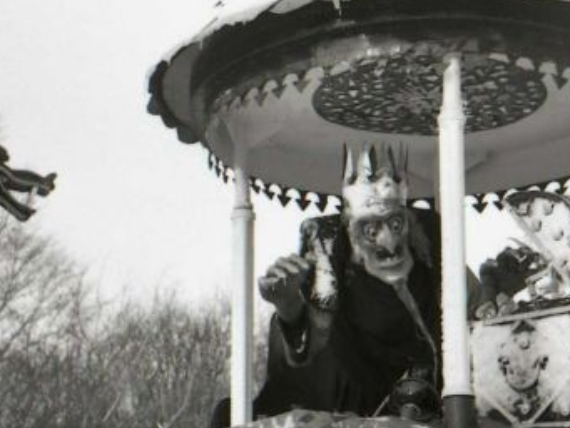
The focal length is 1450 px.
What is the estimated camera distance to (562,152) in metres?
8.32

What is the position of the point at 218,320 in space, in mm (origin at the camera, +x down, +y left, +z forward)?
(1932, 1214, 26518)

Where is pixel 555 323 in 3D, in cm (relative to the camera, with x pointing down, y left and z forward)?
(47, -115, 612)

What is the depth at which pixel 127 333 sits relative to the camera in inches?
1077

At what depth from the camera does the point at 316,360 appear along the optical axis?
7.84m

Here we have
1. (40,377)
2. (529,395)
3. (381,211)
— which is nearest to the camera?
(529,395)

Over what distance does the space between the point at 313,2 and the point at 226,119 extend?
150 cm

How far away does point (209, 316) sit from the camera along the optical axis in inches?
1049

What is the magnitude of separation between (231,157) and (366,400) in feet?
5.02

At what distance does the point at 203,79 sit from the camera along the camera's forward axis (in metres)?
7.20

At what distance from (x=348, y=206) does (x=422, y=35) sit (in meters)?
1.54

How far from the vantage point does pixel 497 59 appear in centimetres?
658

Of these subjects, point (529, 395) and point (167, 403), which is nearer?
point (529, 395)

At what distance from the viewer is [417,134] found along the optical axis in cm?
838

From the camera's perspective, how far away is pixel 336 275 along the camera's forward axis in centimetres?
802

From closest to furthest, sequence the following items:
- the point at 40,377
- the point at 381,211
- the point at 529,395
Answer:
1. the point at 529,395
2. the point at 381,211
3. the point at 40,377

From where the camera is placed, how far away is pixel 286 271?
24.4 ft

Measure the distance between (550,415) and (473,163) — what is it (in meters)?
2.78

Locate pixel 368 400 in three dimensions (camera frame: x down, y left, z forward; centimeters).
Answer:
(100, -45, 777)

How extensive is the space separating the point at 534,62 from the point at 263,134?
228cm

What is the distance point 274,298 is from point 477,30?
1962mm

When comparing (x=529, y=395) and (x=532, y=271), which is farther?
(x=532, y=271)

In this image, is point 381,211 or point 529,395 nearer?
point 529,395
